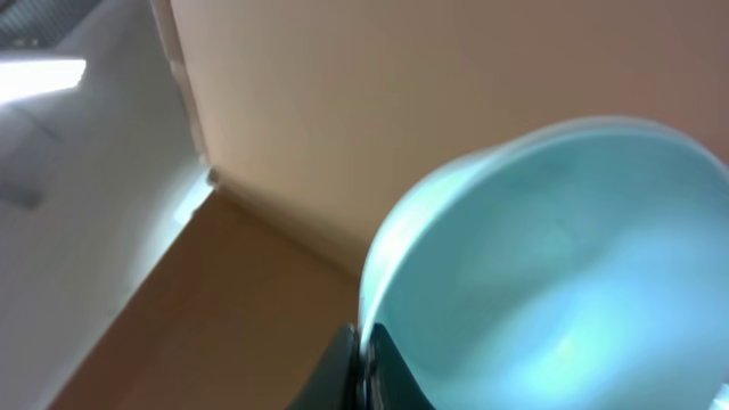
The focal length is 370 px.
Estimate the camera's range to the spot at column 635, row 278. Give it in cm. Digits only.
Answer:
11.8
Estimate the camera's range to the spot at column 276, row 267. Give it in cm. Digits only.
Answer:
107.5
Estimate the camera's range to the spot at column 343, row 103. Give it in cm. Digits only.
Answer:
57.3
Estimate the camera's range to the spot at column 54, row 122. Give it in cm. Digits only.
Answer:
213.3
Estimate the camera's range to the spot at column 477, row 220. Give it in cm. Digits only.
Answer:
12.7
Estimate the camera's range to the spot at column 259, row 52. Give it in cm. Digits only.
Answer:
56.3
